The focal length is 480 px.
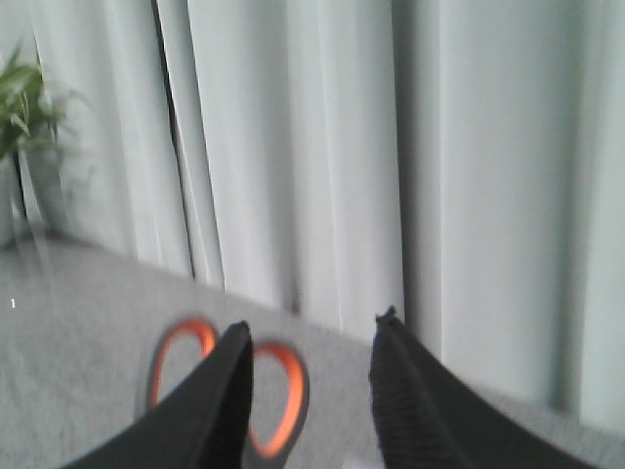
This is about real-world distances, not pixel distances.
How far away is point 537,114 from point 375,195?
5.97 inches

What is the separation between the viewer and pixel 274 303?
0.59 metres

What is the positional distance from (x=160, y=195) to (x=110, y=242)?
0.708 feet

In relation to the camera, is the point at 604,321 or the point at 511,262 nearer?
the point at 604,321

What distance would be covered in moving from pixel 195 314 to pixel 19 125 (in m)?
0.53

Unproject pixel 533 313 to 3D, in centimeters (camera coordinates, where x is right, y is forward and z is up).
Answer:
(18.0, 39.9, -7.3)

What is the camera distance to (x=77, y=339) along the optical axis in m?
0.51

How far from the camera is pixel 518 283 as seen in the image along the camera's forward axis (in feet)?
1.30

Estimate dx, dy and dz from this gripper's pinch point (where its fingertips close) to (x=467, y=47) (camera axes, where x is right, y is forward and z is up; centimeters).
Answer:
(10.9, 23.2, 16.0)

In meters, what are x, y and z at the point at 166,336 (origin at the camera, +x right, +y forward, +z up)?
(-0.061, 0.196, -0.046)

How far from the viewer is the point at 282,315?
1.800ft

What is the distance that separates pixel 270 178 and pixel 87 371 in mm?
270

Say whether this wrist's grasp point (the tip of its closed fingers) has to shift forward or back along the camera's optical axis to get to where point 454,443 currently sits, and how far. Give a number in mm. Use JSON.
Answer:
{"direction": "back", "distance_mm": 53}

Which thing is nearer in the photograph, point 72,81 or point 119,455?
point 119,455

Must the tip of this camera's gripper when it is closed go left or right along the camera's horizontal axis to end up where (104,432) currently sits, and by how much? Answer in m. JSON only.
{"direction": "left", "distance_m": 0.164}

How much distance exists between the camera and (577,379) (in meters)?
0.39

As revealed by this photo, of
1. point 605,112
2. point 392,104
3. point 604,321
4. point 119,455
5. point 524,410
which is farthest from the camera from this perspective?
point 392,104

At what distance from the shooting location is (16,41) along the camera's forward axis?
0.84 meters

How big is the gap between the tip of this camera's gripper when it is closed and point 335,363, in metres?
0.35

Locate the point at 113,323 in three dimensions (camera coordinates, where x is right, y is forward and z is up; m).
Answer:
(-0.228, 0.541, -0.112)

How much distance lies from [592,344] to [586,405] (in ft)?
0.17

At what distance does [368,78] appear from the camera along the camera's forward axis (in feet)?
1.37

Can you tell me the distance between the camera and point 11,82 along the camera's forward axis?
82.1cm

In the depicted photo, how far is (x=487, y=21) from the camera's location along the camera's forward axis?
0.34 m

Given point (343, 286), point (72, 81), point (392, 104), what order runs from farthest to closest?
point (72, 81), point (343, 286), point (392, 104)

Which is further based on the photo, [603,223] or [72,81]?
[72,81]

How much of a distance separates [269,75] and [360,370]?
325 millimetres
